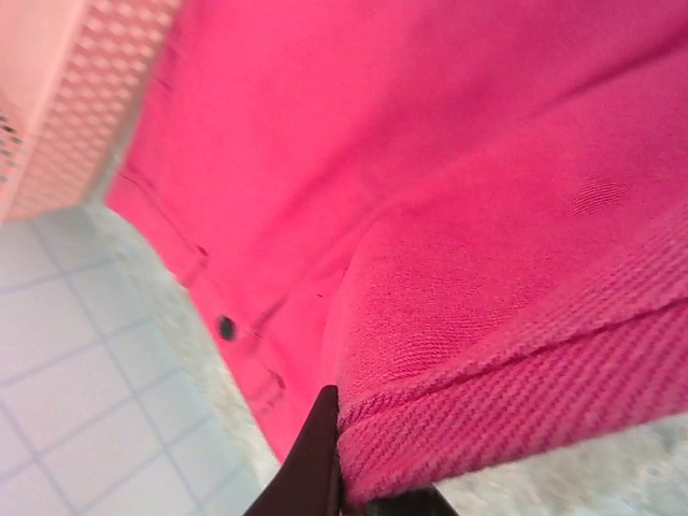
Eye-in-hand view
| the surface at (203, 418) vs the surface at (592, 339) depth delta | 42.8cm. |
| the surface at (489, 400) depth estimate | 6.4cm. |
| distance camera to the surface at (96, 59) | 29.2cm. |
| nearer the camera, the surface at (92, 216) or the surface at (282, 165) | The surface at (282, 165). |
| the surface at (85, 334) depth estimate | 44.6cm. |
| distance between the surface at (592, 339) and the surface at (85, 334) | 49.8cm. |
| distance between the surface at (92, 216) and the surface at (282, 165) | 26.1cm. |
